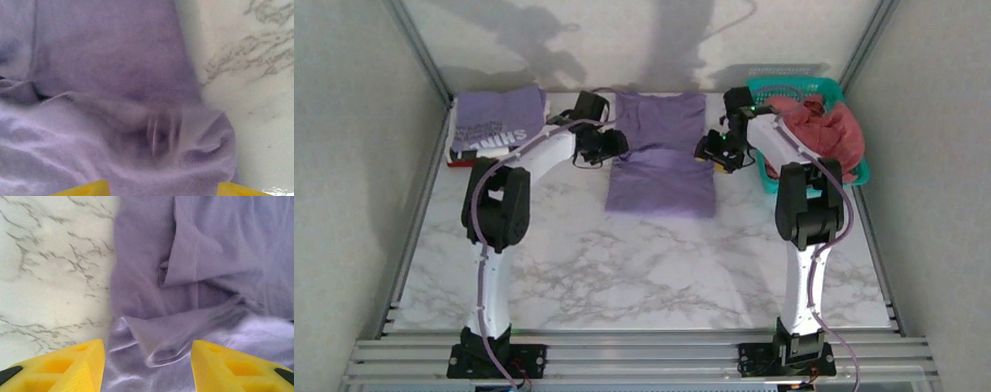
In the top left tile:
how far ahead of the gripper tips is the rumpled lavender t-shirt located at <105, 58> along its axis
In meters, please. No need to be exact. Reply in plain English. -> Counting only the direction the gripper points, the rumpled lavender t-shirt located at <105, 58> is ahead of the jaw tips by 0.08 m.
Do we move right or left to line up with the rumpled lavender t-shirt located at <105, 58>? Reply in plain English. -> Relative to the end effector, the rumpled lavender t-shirt located at <105, 58> falls on the left.
